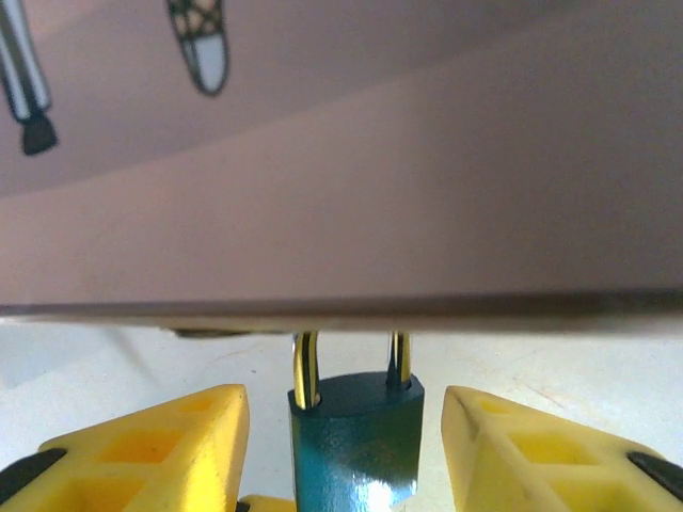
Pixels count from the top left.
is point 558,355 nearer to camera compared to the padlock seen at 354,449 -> No.
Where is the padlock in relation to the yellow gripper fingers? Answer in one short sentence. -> The padlock is between the yellow gripper fingers.
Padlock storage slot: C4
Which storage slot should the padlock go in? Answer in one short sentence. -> The padlock should go in slot C4.
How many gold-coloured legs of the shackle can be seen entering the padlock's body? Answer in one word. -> Two
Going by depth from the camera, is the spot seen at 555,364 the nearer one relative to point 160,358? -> Yes.
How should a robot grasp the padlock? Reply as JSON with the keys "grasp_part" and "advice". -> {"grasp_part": "body", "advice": "Close firmly on the sides of the dark body and avoid knocking the panel above."}
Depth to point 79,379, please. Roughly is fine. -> Roughly 21 cm.
